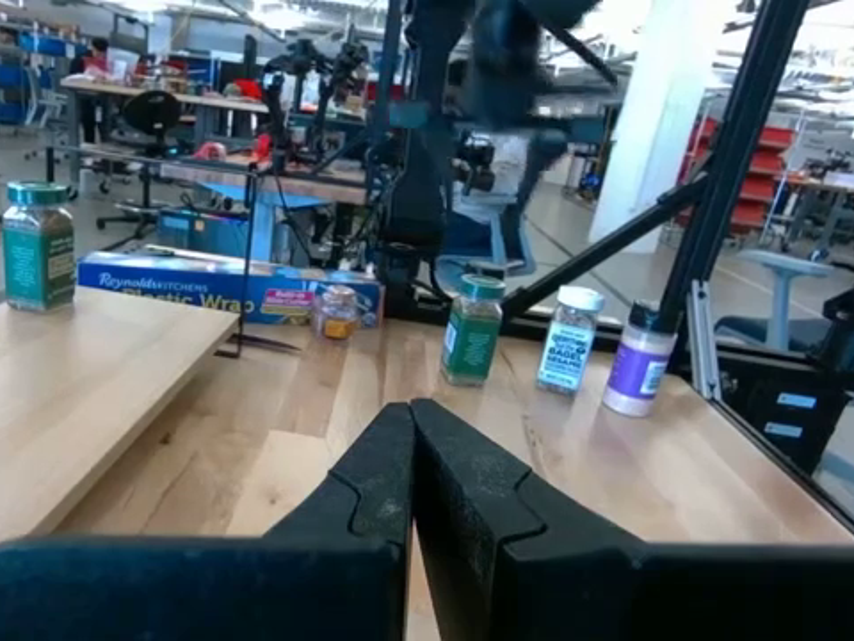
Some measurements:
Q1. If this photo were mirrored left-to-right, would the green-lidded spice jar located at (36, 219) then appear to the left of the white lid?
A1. No.

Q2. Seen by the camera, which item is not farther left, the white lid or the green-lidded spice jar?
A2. The white lid.

